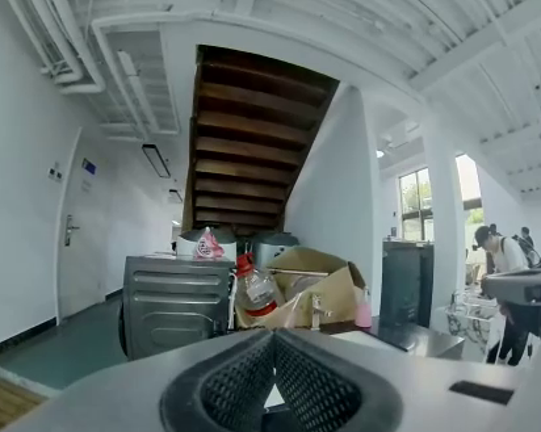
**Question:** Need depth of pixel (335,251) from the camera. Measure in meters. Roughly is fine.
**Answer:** 1.7 m.

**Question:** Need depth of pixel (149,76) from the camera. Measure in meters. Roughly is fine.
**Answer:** 1.6 m.

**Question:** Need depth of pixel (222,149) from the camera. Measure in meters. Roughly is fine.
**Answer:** 2.0 m.

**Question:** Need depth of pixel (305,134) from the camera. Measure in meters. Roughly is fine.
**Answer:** 2.1 m.

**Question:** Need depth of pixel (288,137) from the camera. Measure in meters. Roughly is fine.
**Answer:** 2.0 m.

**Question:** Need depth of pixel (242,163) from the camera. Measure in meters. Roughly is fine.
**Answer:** 2.3 m.

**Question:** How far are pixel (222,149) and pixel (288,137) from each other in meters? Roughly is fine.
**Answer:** 0.7 m.

